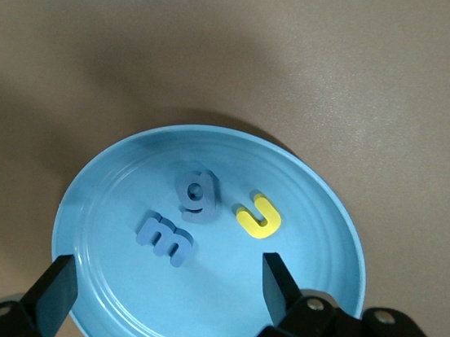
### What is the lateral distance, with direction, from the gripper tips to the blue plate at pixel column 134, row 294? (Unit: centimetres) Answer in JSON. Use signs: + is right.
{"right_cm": -3.0}

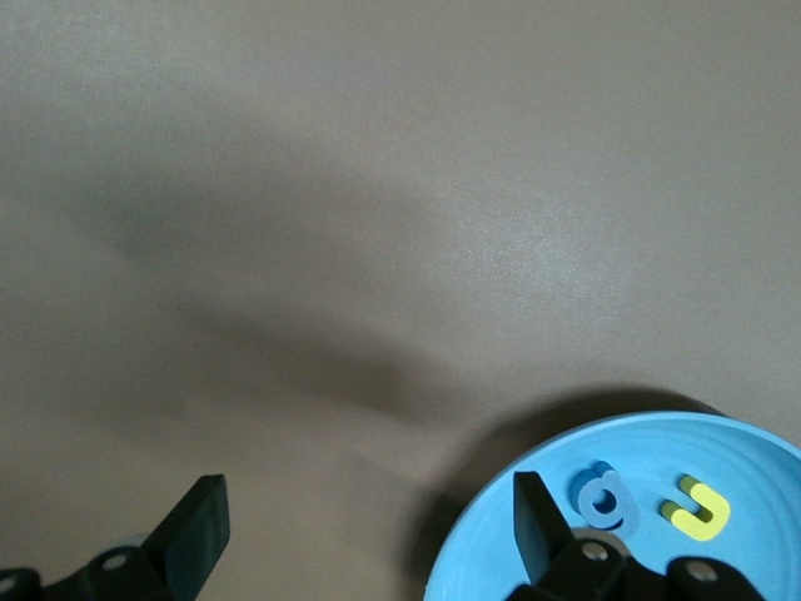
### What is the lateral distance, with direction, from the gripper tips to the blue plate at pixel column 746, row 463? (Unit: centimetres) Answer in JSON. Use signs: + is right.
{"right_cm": 16.3}

